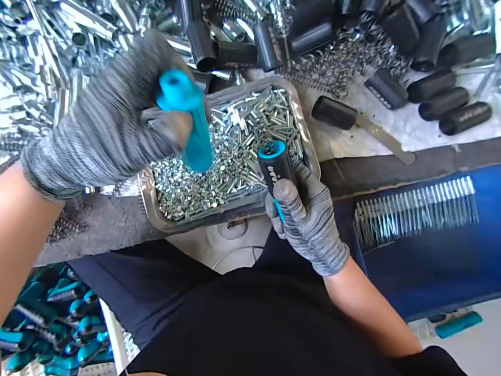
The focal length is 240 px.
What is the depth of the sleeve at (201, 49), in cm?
35.8
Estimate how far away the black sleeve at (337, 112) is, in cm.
37.4
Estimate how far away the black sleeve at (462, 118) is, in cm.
38.1
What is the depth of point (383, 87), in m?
0.367
